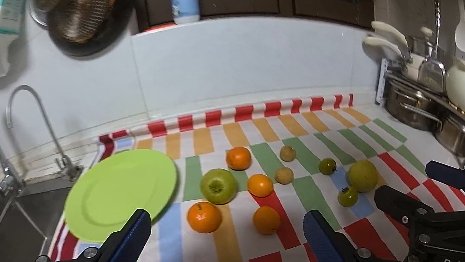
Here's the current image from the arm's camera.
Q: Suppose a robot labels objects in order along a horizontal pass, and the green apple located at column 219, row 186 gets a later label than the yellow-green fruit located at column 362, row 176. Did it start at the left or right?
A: right
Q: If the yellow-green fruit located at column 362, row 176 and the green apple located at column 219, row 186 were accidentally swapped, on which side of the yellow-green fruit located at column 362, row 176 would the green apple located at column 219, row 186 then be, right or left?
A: right
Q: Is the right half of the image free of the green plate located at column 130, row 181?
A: yes
